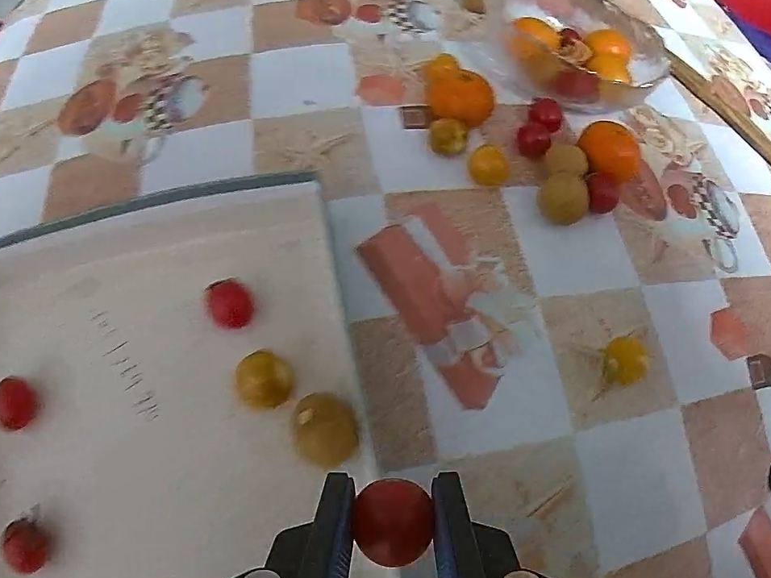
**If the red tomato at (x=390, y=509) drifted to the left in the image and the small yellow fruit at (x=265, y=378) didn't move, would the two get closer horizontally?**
yes

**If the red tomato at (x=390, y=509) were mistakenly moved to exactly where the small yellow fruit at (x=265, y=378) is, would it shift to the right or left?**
left

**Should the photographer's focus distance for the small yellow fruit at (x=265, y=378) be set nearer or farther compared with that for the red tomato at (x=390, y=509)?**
farther

